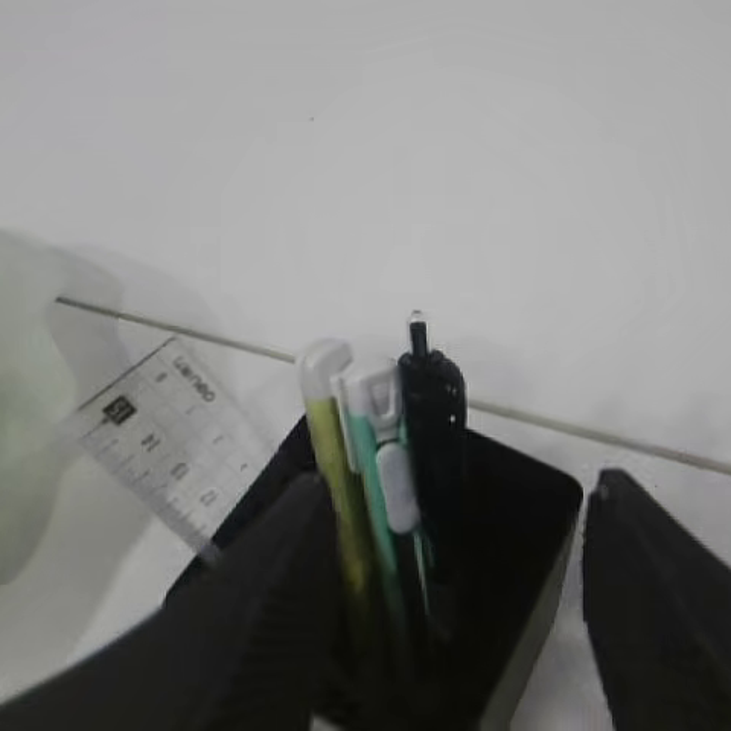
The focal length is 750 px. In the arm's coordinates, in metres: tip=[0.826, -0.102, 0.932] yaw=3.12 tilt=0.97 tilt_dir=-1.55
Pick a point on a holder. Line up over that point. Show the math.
Holder: pixel (507, 608)
Spot straight below the gripper: (470, 600)
Gap right in the image: about 0.009 m
Gap up in the image: about -0.003 m
Image right, in the arm's axes = (cos(yaw), sin(yaw)) = (cos(3.12), sin(3.12)) = (-1.000, 0.022)
Image up, in the arm's axes = (-sin(yaw), cos(yaw)) = (-0.022, -1.000)
Move = gap right * image right + gap up * image up = 0.009 * (-1.000, 0.022) + (-0.003) * (-0.022, -1.000) = (-0.009, 0.003) m
Goal = tip + move = (0.826, -0.102) + (-0.009, 0.003) = (0.817, -0.099) m
Distance to move = sqrt((-0.009)^2 + 0.003^2) = 0.009 m
Lined up already (within 0.02 m)? 0.009 < 0.02, so yes
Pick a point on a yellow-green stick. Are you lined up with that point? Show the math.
Yellow-green stick: pixel (329, 456)
Spot straight below the gripper: (470, 600)
Gap right in the image: about -0.035 m
Gap up in the image: about 0.032 m
Image right, in the arm's axes = (cos(yaw), sin(yaw)) = (cos(3.12), sin(3.12)) = (-1.000, 0.022)
Image up, in the arm's axes = (-sin(yaw), cos(yaw)) = (-0.022, -1.000)
Move = gap right * image right + gap up * image up = -0.035 * (-1.000, 0.022) + 0.032 * (-0.022, -1.000) = (0.034, -0.033) m
Goal = tip + move = (0.826, -0.102) + (0.034, -0.033) = (0.860, -0.135) m
Distance to move = sqrt(0.034^2 + (-0.033)^2) = 0.047 m
Lined up (within 0.02 m)? 0.047 >= 0.02, so no
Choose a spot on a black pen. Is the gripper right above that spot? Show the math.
Black pen: pixel (434, 411)
Spot straight below the gripper: (470, 600)
Gap right in the image: about -0.007 m
Gap up in the image: about 0.038 m
Image right, in the arm's axes = (cos(yaw), sin(yaw)) = (cos(3.12), sin(3.12)) = (-1.000, 0.022)
Image up, in the arm's axes = (-sin(yaw), cos(yaw)) = (-0.022, -1.000)
Move = gap right * image right + gap up * image up = -0.007 * (-1.000, 0.022) + 0.038 * (-0.022, -1.000) = (0.006, -0.038) m
Goal = tip + move = (0.826, -0.102) + (0.006, -0.038) = (0.832, -0.140) m
Distance to move = sqrt(0.006^2 + (-0.038)^2) = 0.038 m
Lined up (within 0.02 m)? 0.038 >= 0.02, so no
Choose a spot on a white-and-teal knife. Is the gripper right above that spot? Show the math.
White-and-teal knife: pixel (379, 456)
Spot straight below the gripper: (470, 600)
Gap right in the image: about -0.022 m
Gap up in the image: about 0.031 m
Image right, in the arm's axes = (cos(yaw), sin(yaw)) = (cos(3.12), sin(3.12)) = (-1.000, 0.022)
Image up, in the arm's axes = (-sin(yaw), cos(yaw)) = (-0.022, -1.000)
Move = gap right * image right + gap up * image up = -0.022 * (-1.000, 0.022) + 0.031 * (-0.022, -1.000) = (0.021, -0.031) m
Goal = tip + move = (0.826, -0.102) + (0.021, -0.031) = (0.847, -0.133) m
Distance to move = sqrt(0.021^2 + (-0.031)^2) = 0.037 m
Lined up (within 0.02 m)? 0.037 >= 0.02, so no
